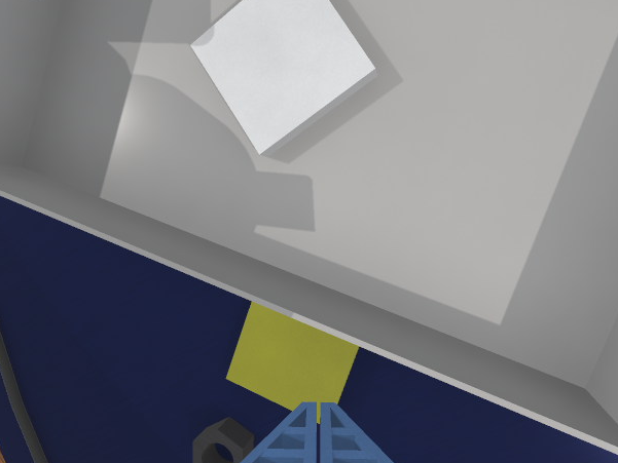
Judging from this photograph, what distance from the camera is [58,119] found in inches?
9.06

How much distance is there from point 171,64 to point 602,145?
19.2 cm

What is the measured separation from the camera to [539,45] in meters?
0.17

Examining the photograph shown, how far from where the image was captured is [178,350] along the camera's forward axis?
0.726 feet

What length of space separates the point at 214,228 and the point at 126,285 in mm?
61

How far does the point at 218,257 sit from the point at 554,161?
14.2 centimetres

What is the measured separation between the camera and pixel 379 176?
0.619ft

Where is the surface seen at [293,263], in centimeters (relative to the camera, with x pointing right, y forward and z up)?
(-0.7, 20.0, -1.5)

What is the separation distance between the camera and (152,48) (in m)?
0.21

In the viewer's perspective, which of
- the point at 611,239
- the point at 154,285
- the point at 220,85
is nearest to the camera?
the point at 611,239

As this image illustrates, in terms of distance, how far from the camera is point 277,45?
0.615 feet

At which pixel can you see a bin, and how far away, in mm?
(376, 200), 189 mm

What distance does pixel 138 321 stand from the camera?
0.23 meters

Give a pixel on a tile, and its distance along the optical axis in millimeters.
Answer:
(290, 360), 196 millimeters

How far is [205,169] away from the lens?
210mm

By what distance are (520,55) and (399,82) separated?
4.8 cm

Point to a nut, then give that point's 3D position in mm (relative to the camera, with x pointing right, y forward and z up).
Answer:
[211, 457], at (-48, 212, -111)

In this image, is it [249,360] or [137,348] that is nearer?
[249,360]

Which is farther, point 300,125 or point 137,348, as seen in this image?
point 137,348

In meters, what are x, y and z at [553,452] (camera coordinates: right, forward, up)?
(0.101, 0.179, -0.091)
